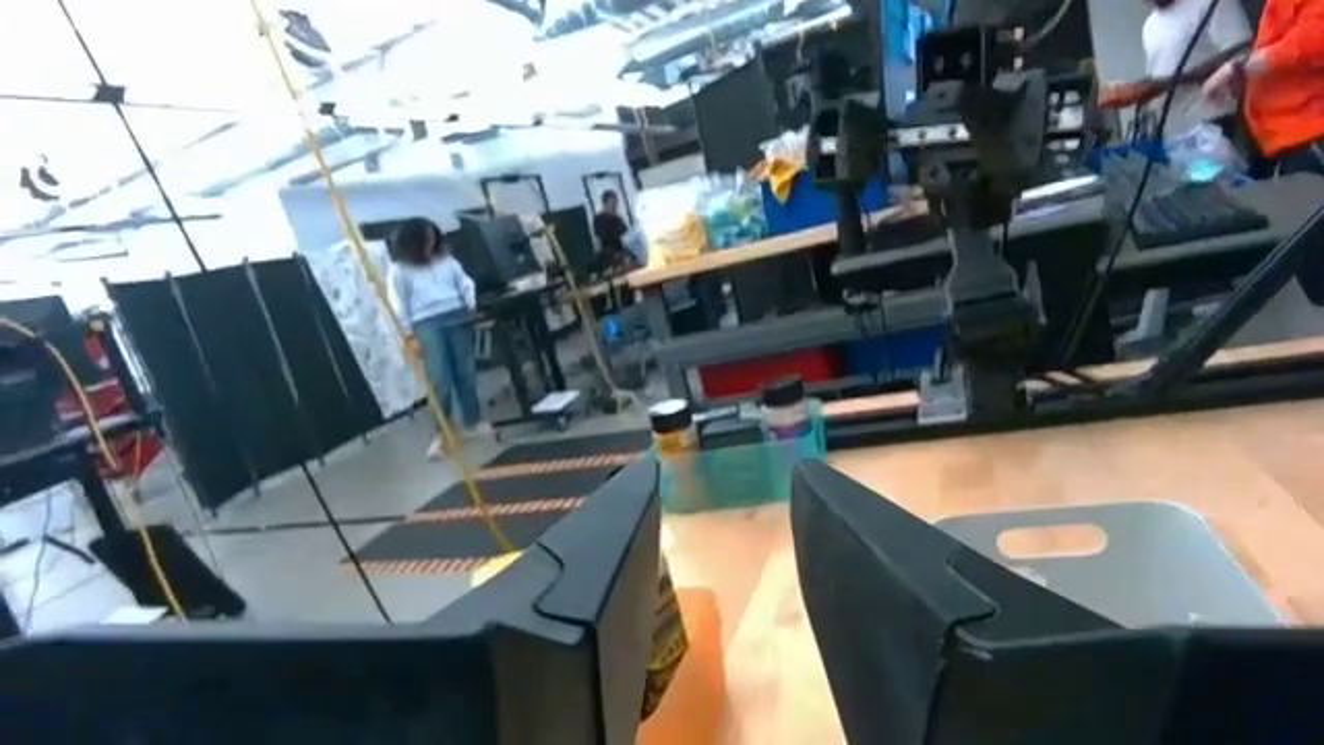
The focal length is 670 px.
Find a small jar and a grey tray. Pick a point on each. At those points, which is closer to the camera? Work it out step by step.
Small jar: pixel (783, 402), depth ≈ 70.1 cm
Grey tray: pixel (1165, 578), depth ≈ 36.7 cm
Compare the depths: 36.7 < 70.1
Closer: grey tray
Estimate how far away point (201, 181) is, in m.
5.17
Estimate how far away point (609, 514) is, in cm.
8.2
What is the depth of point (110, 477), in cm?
262.2
